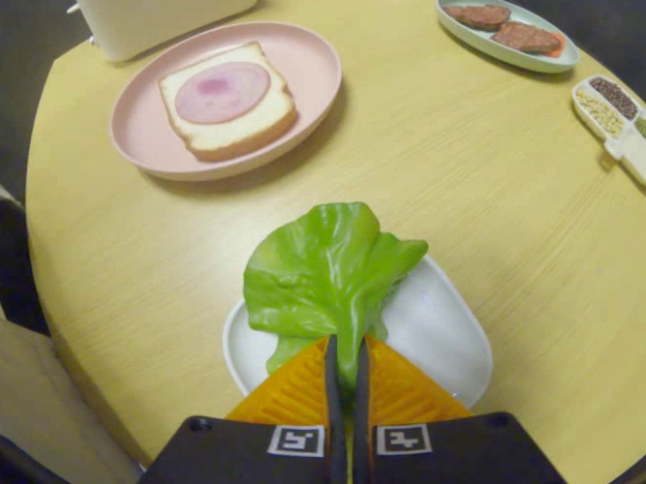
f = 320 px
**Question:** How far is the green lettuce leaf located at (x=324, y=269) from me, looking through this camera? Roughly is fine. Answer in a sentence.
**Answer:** The depth of the green lettuce leaf located at (x=324, y=269) is 154 mm.

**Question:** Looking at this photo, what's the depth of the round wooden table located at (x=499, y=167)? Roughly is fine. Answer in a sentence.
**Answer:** By my estimate, the round wooden table located at (x=499, y=167) is 225 mm from the camera.

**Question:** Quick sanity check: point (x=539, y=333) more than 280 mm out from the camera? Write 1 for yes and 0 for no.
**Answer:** 0

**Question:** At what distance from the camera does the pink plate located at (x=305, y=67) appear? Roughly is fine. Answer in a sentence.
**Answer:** Along the camera's viewing axis, the pink plate located at (x=305, y=67) is 248 mm out.

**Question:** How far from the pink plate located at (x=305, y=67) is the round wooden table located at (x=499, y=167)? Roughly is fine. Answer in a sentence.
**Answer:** The distance of the round wooden table located at (x=499, y=167) from the pink plate located at (x=305, y=67) is about 200 mm.

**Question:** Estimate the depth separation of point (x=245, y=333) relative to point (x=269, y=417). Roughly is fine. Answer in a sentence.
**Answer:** With point (x=269, y=417) set to zero depth, point (x=245, y=333) sits at 97 mm.

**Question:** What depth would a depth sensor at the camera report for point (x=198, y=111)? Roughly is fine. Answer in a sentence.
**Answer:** The estimated depth of point (x=198, y=111) from the camera is 220 mm.

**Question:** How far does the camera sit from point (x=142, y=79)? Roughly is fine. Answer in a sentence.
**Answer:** In camera coordinates, point (x=142, y=79) has a depth of 236 mm.

